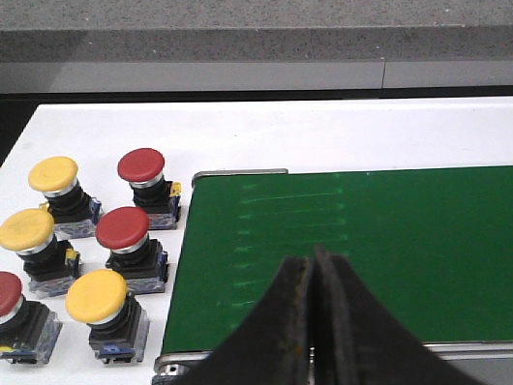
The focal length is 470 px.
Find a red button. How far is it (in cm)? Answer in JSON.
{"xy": [122, 229], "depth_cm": 34.7}
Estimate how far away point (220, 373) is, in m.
0.066
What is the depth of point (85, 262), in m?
0.417
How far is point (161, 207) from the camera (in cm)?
41.9
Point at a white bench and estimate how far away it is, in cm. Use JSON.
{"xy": [319, 132], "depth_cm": 53.1}
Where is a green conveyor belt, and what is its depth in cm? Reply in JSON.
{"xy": [407, 248], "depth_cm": 33.8}
